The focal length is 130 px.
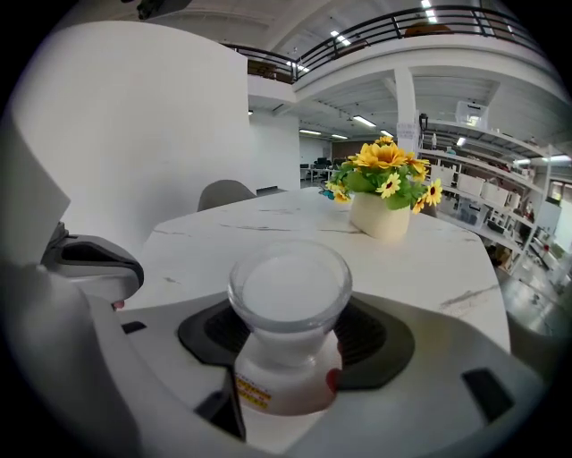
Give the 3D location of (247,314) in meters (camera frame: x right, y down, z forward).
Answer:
(-0.022, 0.046, 0.062)

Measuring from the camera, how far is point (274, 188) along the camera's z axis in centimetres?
459.5

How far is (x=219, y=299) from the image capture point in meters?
0.132

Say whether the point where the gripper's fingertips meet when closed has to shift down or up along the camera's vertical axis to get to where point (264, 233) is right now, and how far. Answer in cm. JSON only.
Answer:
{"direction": "up", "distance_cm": 4.0}

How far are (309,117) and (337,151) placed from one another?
2.076 m

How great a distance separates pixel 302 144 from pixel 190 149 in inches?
200.34

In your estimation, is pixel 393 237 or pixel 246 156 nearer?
pixel 393 237

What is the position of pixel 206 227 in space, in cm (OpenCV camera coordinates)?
(-20.5, 0.3, 30.0)

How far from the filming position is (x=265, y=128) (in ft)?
12.086

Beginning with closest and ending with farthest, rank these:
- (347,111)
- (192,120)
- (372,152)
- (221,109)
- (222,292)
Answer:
(222,292), (372,152), (192,120), (221,109), (347,111)

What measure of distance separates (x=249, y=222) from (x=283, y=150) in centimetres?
466.3

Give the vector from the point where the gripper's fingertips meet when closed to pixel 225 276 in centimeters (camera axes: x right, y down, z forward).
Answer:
(-7.8, 1.4, 5.7)

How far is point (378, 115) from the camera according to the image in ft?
10.558

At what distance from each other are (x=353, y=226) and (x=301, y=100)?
377.0cm

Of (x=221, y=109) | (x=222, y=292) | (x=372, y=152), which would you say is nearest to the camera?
(x=222, y=292)

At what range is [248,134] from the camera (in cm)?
112.6

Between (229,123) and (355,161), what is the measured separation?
1.263 meters

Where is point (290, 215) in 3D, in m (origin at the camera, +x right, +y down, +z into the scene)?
(0.003, -0.029, 0.344)

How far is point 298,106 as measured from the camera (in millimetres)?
3171

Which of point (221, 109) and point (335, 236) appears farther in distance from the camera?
point (221, 109)

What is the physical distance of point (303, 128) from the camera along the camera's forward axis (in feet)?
14.643

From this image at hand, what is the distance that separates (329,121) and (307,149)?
4.651 ft

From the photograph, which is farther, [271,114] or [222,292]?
[271,114]

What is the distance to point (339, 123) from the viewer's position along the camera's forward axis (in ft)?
14.320

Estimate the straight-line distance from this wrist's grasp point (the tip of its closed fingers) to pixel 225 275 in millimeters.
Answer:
99

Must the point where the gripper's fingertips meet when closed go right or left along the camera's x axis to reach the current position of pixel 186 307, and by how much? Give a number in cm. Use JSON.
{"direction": "left", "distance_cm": 11.1}

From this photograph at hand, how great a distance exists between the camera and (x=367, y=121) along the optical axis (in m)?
3.170
